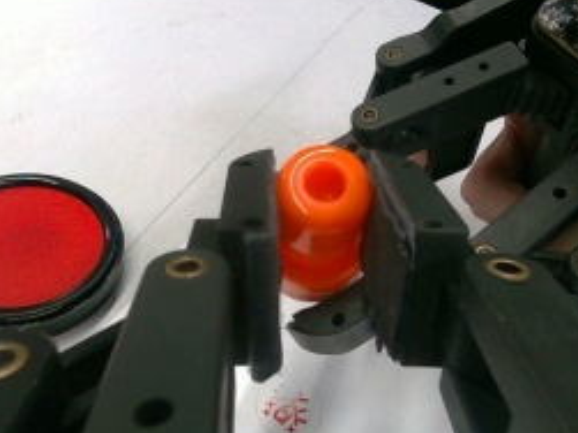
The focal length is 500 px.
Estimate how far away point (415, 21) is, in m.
0.405
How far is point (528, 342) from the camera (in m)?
0.061
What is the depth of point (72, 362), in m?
0.072
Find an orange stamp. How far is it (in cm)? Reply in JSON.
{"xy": [323, 222], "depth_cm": 10.0}
